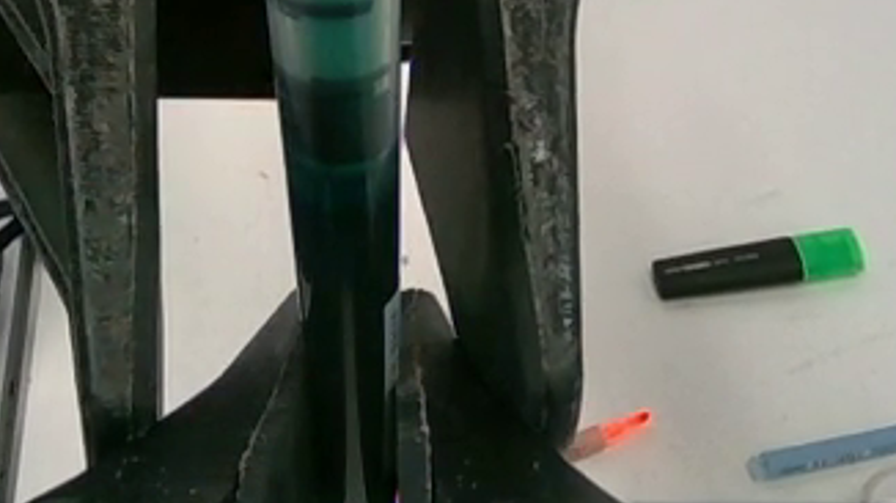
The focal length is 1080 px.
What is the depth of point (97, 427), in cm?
9.3
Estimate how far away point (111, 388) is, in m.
0.093
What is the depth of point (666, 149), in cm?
64.2
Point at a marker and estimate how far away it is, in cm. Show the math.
Pixel: (809, 256)
Edges: (652, 279), (862, 249)
Span in the image = √((862 - 652)² + (279 - 249)²) = 212 px
True span ≈ 10.8 cm
Distance = focal length · true span / span in the image = 1080 · 10.8 / 212 = 55.0 cm
